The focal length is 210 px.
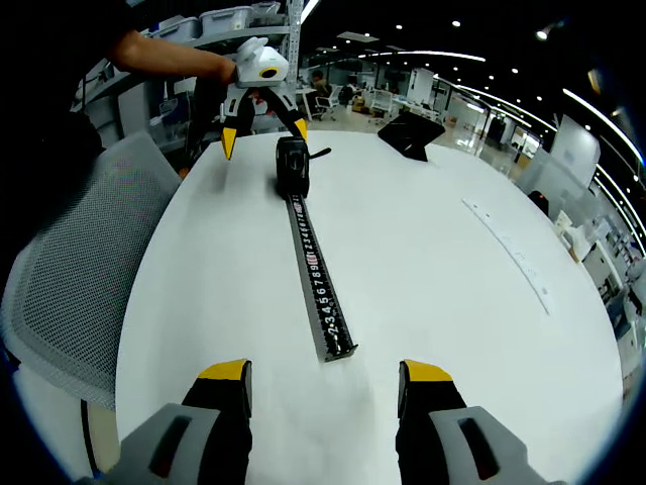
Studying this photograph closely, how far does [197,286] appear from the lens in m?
0.19

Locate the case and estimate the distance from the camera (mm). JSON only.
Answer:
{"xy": [293, 162], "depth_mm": 279}

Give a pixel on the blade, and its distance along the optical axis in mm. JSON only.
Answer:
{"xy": [318, 278], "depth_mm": 206}

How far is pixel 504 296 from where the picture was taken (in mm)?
220

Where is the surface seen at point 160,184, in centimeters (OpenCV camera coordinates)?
(-32.0, -14.1, 30.5)

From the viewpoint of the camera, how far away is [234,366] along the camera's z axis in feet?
0.29

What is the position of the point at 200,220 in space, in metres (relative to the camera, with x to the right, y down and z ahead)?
(-0.180, -0.052, 0.264)

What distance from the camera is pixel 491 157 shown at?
3.22 metres

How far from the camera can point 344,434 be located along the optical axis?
0.395 feet

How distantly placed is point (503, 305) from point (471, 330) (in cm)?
8.3

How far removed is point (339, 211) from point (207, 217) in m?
0.19

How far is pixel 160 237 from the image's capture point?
236mm

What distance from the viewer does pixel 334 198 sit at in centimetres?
31.9

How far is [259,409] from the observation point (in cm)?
12.7

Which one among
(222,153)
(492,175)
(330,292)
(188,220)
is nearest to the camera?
(330,292)

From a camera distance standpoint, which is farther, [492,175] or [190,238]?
[492,175]

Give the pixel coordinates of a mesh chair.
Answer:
(72, 262)

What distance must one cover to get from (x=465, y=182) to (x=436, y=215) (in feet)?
0.88

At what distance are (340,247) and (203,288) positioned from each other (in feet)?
0.52
